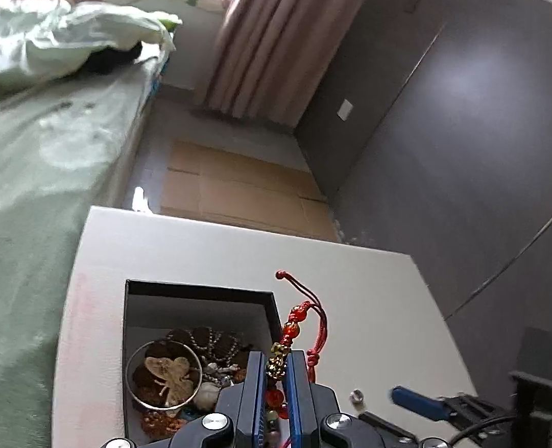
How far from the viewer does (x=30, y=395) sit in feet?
0.459

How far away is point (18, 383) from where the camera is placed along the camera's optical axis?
0.139m

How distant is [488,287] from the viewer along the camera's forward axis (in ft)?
2.024

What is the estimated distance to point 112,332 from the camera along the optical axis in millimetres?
200

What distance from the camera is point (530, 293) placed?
51.0 cm

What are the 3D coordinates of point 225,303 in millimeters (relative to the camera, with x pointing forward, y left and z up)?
(211, 35, -55)

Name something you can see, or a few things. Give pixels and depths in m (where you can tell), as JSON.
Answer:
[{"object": "open black box", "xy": [200, 291], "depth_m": 0.201}, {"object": "counter", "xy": [374, 291], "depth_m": 0.362}, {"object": "red beaded bracelet", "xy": [295, 327]}]

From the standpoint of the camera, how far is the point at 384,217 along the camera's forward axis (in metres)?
1.020

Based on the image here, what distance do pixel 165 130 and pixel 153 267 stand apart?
124.4cm

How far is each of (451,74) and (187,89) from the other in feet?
4.248

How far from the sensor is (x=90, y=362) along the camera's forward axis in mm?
176

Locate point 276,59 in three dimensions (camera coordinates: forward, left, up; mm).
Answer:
(1428, -4, 834)

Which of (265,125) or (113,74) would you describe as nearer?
(113,74)

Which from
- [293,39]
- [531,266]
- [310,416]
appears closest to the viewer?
[310,416]

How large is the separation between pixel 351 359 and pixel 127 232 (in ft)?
0.809

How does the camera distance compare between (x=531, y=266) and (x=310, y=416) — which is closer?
(x=310, y=416)

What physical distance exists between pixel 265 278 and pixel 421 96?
0.953 meters

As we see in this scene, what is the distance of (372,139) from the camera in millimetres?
1156
